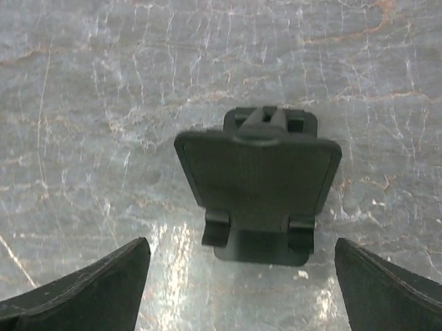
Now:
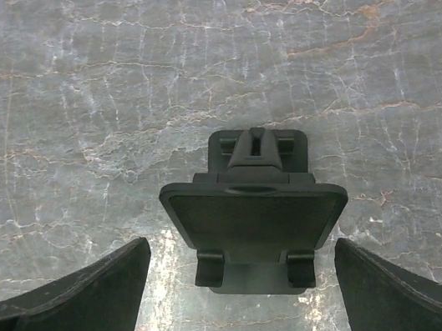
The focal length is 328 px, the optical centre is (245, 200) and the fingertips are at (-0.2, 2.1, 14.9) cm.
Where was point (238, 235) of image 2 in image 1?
[242, 192]
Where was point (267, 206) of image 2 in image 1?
[269, 159]
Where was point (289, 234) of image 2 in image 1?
[290, 196]
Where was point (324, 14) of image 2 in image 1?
[342, 6]
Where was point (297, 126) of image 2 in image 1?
[308, 109]
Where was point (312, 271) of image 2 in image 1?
[311, 239]
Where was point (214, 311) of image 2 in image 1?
[218, 278]
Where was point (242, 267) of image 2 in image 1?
[247, 234]
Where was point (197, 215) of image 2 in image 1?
[206, 166]
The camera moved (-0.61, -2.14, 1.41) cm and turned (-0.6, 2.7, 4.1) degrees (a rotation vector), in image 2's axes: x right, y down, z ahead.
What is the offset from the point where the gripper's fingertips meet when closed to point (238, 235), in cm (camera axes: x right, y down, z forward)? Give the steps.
Match in image 1: (242, 192)
Lens distortion: small
With the camera's turn undone = (242, 192) rotated by (0.6, -2.7, -4.1) degrees = (226, 189)
Shift in y = 189 − 235 = -46 px
Pixels from centre = 189 − 200 = -11 px
Depth = (focal length × move down − pixels from centre × move ahead) ÷ shift = (328 × (-2.14) − (-11) × 1.41) ÷ (-46) = (-701.92 − (-15.51)) ÷ (-46) = -686.41 ÷ (-46) = 14.9 cm
Right of the camera = (x − centre x) × depth ÷ focal length = (238 − 245) × 14.9 ÷ 328 = -0.3 cm
Down from the camera = (y − centre y) × depth ÷ focal length = (235 − 200) × 14.9 ÷ 328 = 1.6 cm
Offset = (right, down, depth) − fingertips = (-0.3, 1.6, 14.9) − (-0.2, 2.1, 14.9) = (-0.1, -0.5, 0.0) cm
Between the fingers? yes
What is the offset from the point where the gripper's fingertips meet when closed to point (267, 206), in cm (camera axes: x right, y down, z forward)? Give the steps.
Match in image 1: (269, 159)
Lens distortion: small
With the camera's turn undone = (269, 159) rotated by (0.6, -2.7, -4.1) degrees = (250, 155)
Shift in y = 155 − 206 = -51 px
Pixels from centre = 155 − 200 = -45 px
Depth = (focal length × move down − pixels from centre × move ahead) ÷ shift = (328 × (-2.14) − (-45) × 1.41) ÷ (-51) = (-701.92 − (-63.45)) ÷ (-51) = -638.47 ÷ (-51) = 12.5 cm
Right of the camera = (x − centre x) × depth ÷ focal length = (267 − 245) × 12.5 ÷ 328 = 0.8 cm
Down from the camera = (y − centre y) × depth ÷ focal length = (206 − 200) × 12.5 ÷ 328 = 0.2 cm
Offset = (right, down, depth) − fingertips = (0.8, 0.2, 12.5) − (-0.2, 2.1, 14.9) = (1.0, -1.9, -2.4) cm
Between the fingers? no
